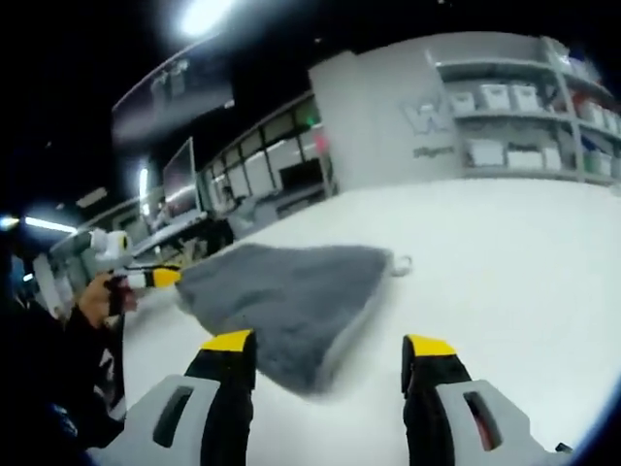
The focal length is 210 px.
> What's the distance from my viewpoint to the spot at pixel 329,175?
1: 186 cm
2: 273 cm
2
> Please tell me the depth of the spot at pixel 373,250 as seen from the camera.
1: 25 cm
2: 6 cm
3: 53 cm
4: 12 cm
1
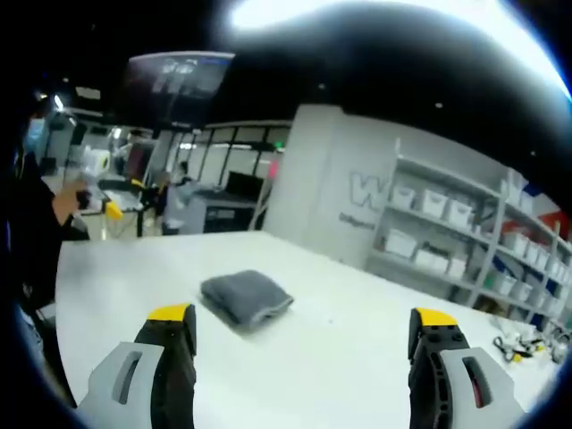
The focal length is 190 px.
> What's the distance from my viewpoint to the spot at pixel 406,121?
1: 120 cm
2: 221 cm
2
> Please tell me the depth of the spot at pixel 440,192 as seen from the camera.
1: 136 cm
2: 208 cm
2
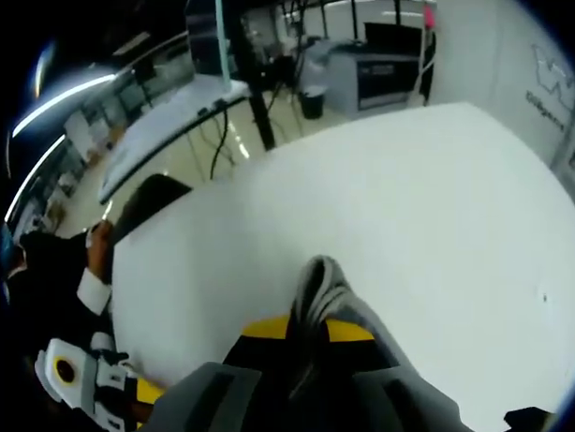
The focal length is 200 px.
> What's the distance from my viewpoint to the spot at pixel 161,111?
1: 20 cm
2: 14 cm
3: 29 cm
3
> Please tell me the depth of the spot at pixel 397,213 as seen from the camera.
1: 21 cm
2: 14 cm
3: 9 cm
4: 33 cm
1
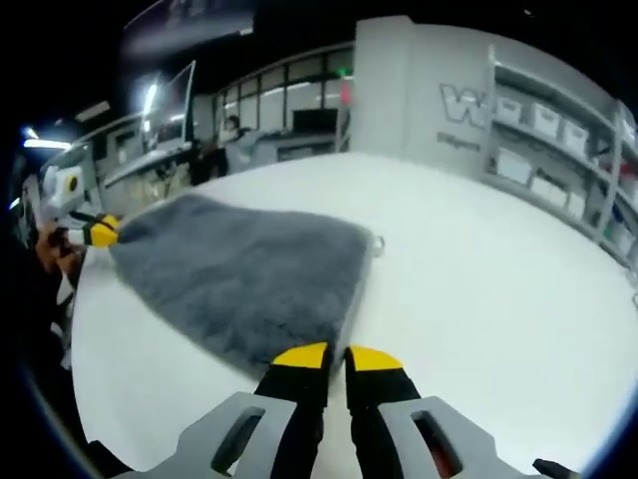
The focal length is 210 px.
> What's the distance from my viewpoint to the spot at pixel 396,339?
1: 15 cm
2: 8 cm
1
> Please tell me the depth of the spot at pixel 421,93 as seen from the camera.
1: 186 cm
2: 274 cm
1
